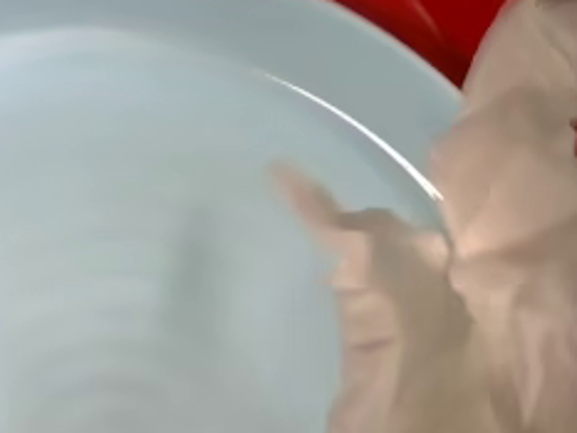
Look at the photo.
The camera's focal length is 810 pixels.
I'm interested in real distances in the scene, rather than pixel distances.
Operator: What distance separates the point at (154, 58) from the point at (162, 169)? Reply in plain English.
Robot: Roughly 2.1 cm in a straight line.
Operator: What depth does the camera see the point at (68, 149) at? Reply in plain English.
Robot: Approximately 15.8 cm.
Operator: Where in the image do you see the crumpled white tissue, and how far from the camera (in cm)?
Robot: (484, 426), 7.5 cm
